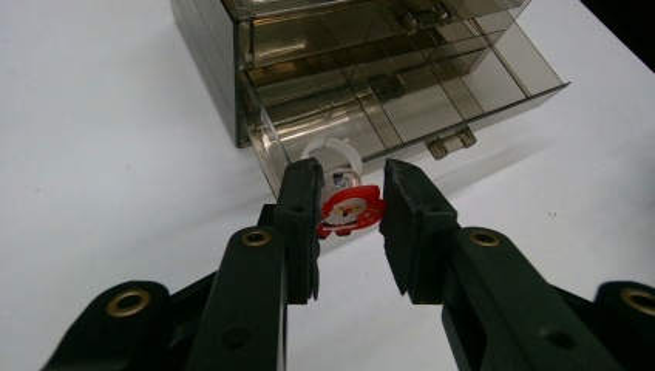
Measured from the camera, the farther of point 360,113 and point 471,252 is point 360,113.
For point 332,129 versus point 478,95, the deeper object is point 478,95.
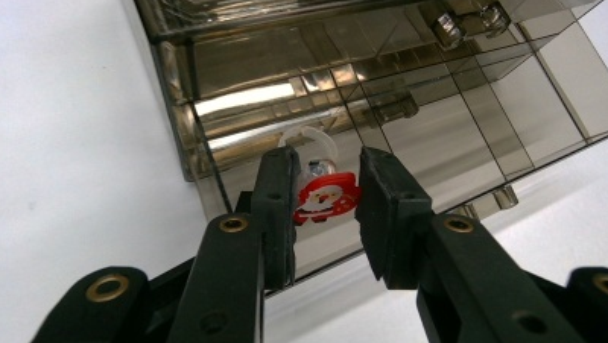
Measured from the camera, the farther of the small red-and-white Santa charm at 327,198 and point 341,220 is point 341,220.
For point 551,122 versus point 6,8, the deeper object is point 551,122.
